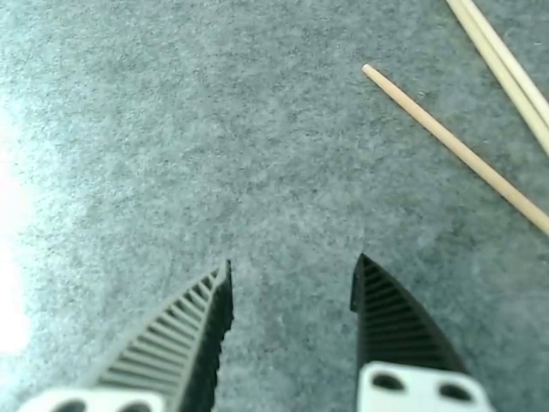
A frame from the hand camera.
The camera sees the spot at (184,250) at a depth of 16.5 cm.
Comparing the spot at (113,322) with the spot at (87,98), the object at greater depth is the spot at (87,98).
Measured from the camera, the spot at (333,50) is 19.6 cm away.
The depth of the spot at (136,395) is 7.2 cm.
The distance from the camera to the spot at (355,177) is 16.7 cm.
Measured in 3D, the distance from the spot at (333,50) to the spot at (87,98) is 13.1 cm.
